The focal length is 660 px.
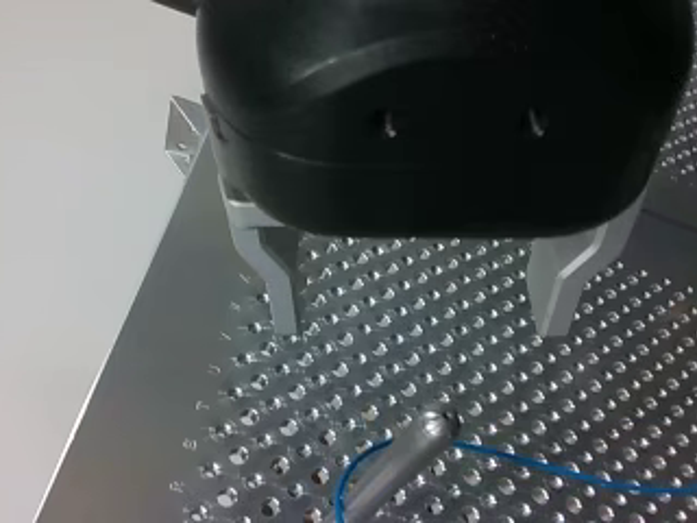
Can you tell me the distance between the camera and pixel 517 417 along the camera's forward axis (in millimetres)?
373

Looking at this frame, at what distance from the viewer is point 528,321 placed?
1.367 feet

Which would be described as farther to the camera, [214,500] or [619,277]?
[619,277]

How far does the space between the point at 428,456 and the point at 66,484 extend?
7.09 inches

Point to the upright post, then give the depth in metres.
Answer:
(399, 467), 0.190 metres

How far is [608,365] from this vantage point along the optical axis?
41.7 centimetres

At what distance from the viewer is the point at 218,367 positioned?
0.337 metres

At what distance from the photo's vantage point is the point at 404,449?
18.4 cm

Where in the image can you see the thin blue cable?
[600,482]

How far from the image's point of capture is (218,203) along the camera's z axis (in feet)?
1.307

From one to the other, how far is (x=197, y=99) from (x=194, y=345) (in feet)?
0.732

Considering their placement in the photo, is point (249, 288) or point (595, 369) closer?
point (249, 288)

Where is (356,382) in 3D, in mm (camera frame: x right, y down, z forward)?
(4, 65, 354)

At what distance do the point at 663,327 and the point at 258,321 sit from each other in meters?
0.284

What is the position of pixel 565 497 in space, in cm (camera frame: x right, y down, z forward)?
(11.7, 12.8, 35.1)

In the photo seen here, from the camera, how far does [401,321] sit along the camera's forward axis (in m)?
0.388

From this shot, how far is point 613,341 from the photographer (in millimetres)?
434

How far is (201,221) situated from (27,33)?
215mm
